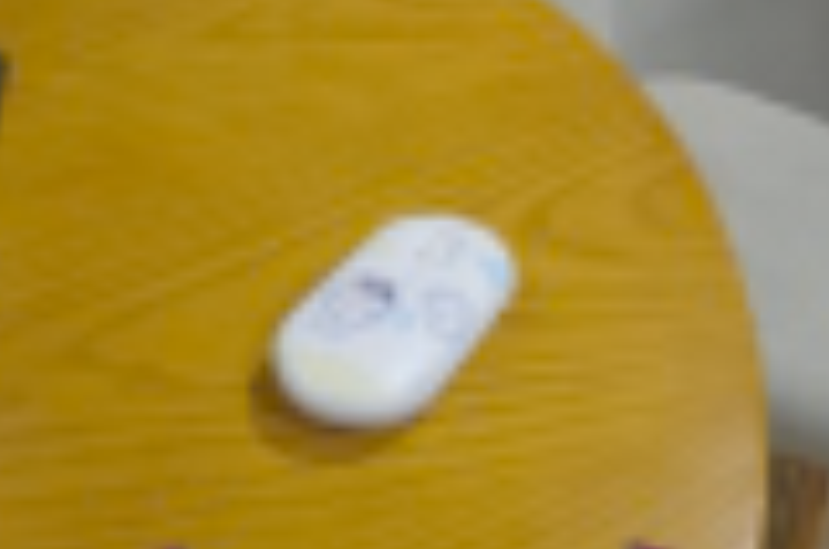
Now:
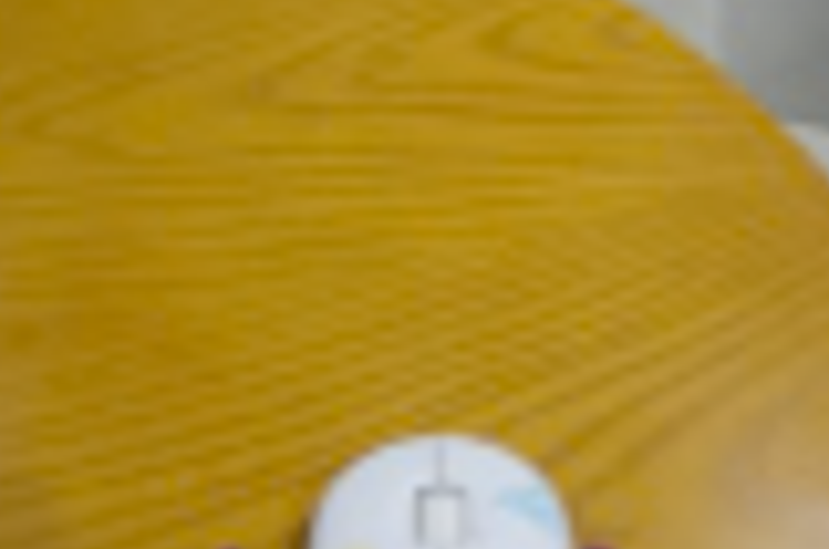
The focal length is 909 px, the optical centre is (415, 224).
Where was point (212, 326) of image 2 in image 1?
[196, 164]
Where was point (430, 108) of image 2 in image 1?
[337, 36]
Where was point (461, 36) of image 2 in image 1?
out of view
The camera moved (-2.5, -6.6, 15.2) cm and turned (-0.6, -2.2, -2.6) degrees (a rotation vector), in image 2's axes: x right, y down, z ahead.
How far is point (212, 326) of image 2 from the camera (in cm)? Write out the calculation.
In image 1: (196, 164)
Lens distortion: small
With the camera's turn undone = (196, 164) rotated by (0.6, 2.2, 2.6) degrees = (236, 146)
Disparity in y = 146 − 326 = -180 px
Pixels from centre = 146 − 224 = -78 px
Depth = (focal length × move down − pixels from centre × move ahead) / disparity = (909 × (-6.6) − (-78) × 15.2) / (-180) = (-5999.4 − (-1185.6)) / (-180) = -4813.8 / (-180) = 26.7 cm
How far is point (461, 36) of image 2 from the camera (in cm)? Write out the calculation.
In image 1: out of view, so can't triangulate
Depth ≈ 37.1 cm
